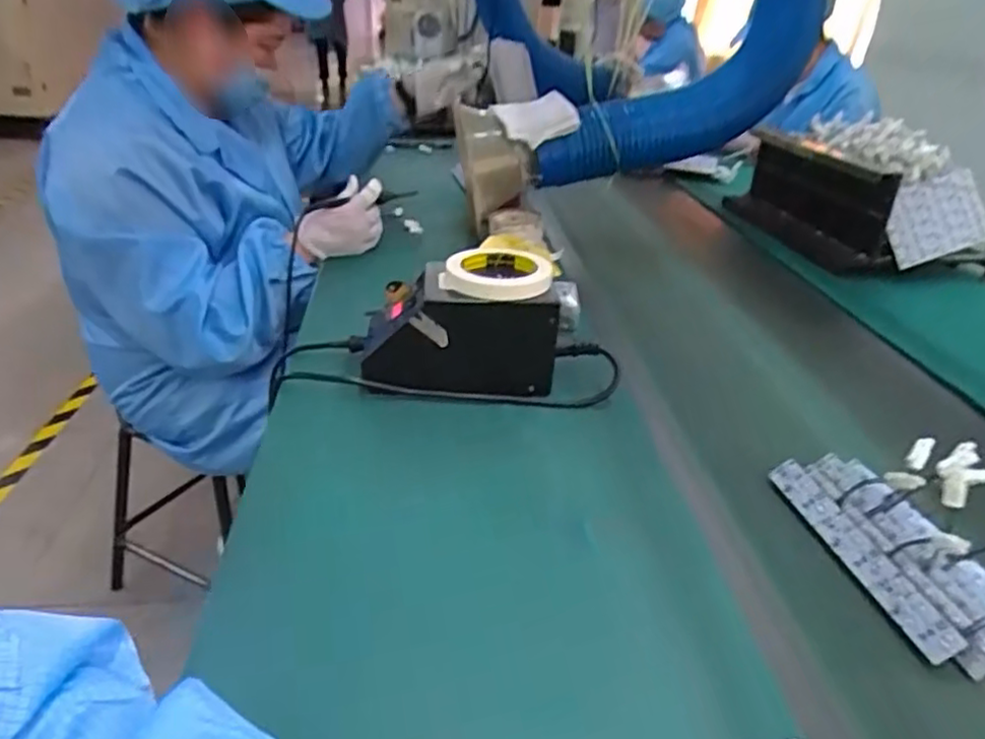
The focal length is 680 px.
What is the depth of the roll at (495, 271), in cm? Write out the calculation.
Endpoints: (439, 274), (553, 274)
Actual span ≈ 11.0 cm
Apparent span = 553 - 439 = 114 px
Depth = focal length * actual span / apparent span = 680 * 11.0 / 114 = 65.6 cm
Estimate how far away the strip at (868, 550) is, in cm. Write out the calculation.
Endpoints: (790, 459), (983, 677)
Actual span ≈ 21.7 cm
Apparent span = sqrt((983 - 790)^2 + (677 - 459)^2) = 291 px
Depth = focal length * actual span / apparent span = 680 * 21.7 / 291 = 50.7 cm
